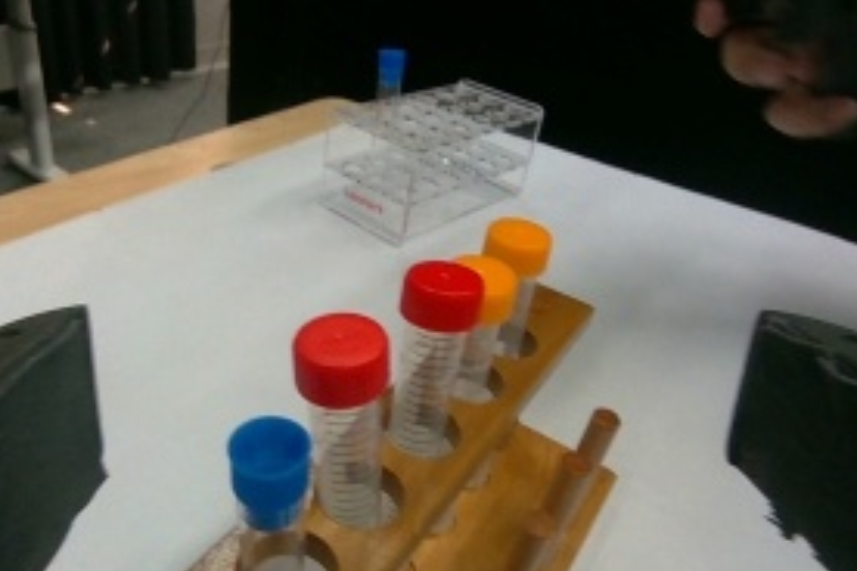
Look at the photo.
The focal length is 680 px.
> open gripper how much for the blue cap at (271, 442)?
1.4 centimetres
> Tell me the actual length of the blue cap at (271, 442).
2.2 centimetres
> Which of the orange-capped tube at (516, 240) and the blue cap at (271, 442) is at the greater distance from the camera?
The orange-capped tube
